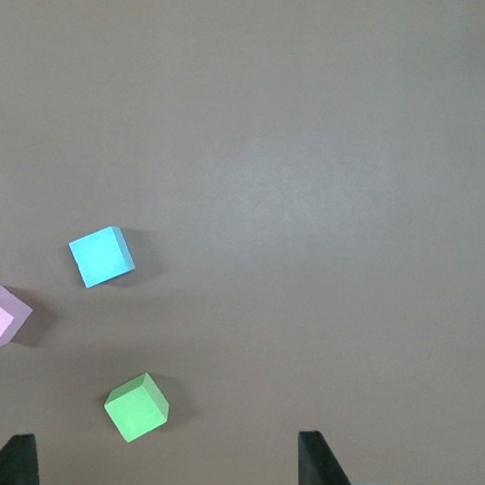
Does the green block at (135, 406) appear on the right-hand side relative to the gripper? No.
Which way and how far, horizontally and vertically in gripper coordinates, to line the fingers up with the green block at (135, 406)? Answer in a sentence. The in-plane displacement from the gripper axis to the green block at (135, 406) amounts to 6.7 cm to the left and 15.4 cm down.
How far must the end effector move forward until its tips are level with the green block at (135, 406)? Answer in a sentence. For the fingertips to be even with the green block at (135, 406), the arm must advance 39.5 cm.
